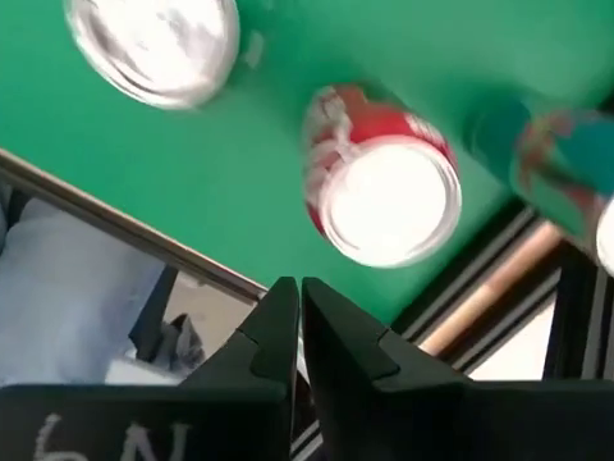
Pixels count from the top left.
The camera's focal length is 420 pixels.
Q1. What is the depth value of the red can at [384, 186], in cm? Tell me briefly.
A1. 16 cm from the camera.

Q2. What is the depth value of the silver-topped can at [156, 46], in cm? Tell me briefly.
A2. 14 cm from the camera.

Q3. What is the depth value of the spot at [195, 316], in cm? Tell me briefly.
A3. 76 cm from the camera.

Q4. What is the depth value of the teal can at [609, 192], in cm? Tell me briefly.
A4. 16 cm from the camera.

